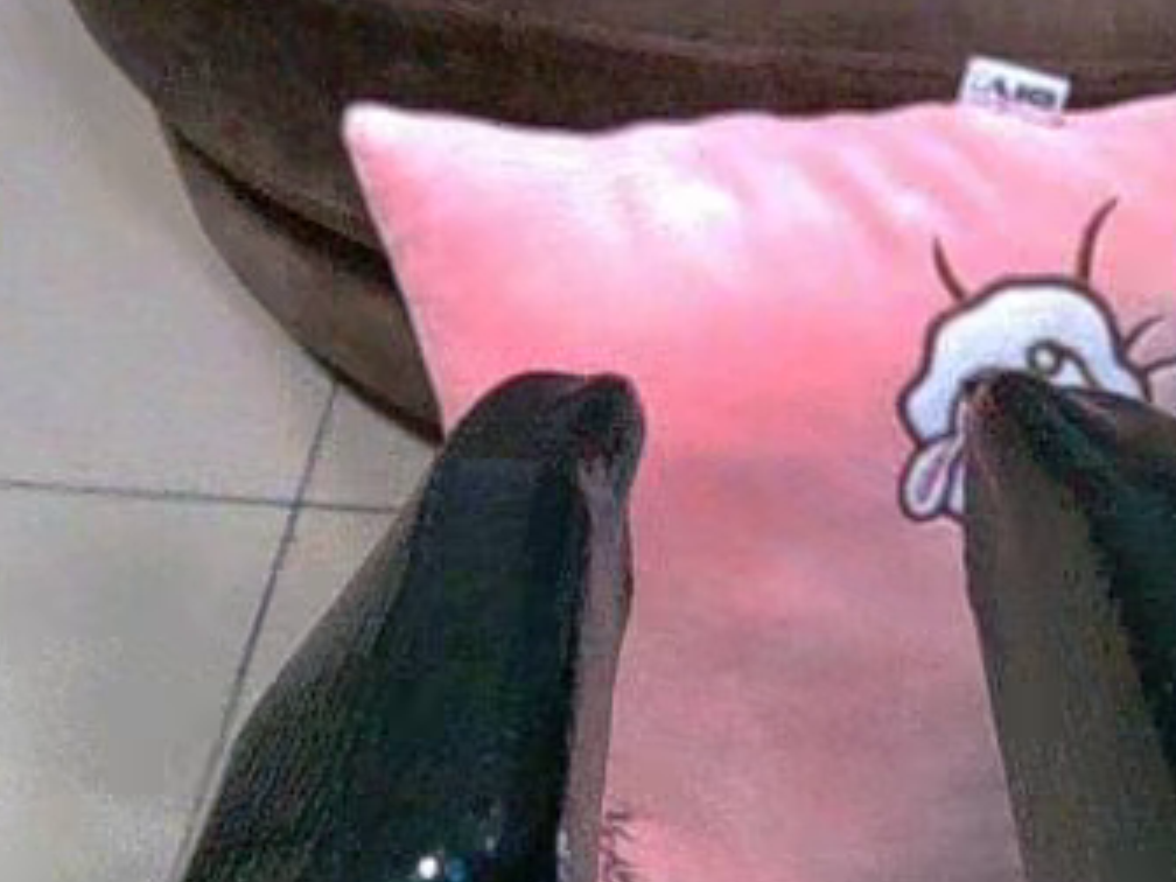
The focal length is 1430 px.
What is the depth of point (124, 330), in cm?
82.7
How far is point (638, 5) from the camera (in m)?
0.45
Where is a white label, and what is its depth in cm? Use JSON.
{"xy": [1013, 89], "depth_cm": 41.4}
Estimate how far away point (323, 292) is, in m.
0.71
